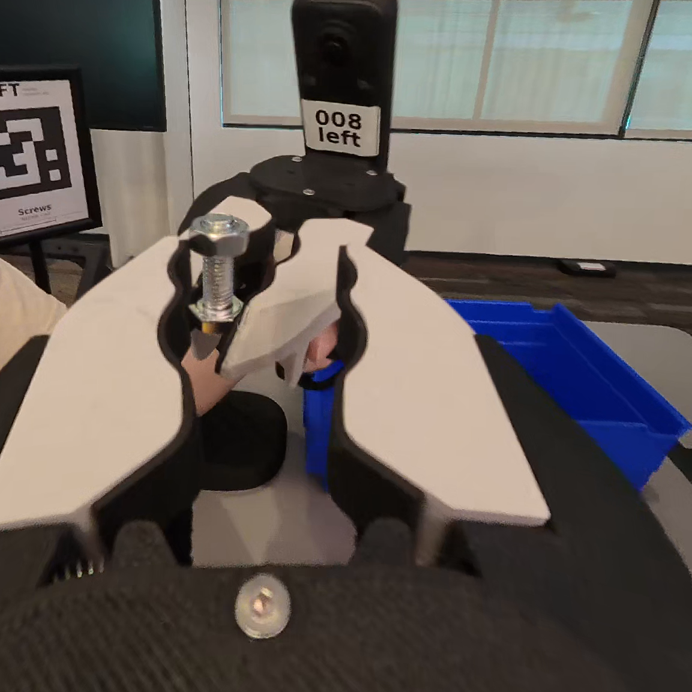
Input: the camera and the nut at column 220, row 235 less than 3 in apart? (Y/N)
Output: N.
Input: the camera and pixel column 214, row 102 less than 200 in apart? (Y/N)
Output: Y.
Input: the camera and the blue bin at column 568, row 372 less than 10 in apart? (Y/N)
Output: N.
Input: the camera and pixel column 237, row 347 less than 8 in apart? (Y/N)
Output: Y.
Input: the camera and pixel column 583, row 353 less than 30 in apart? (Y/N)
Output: Y.
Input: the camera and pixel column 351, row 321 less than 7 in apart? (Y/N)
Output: Y.
